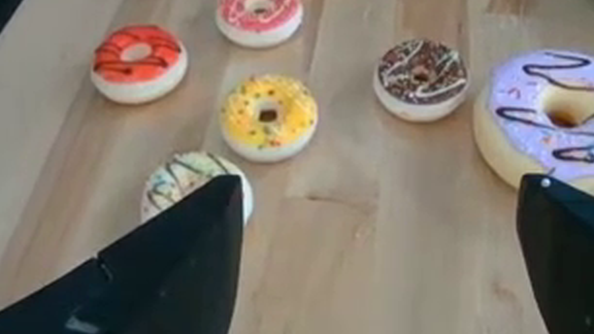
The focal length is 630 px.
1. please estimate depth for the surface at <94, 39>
approx. 37.0 cm
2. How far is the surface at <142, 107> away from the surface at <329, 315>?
approx. 14.9 cm
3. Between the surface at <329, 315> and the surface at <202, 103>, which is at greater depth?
the surface at <202, 103>
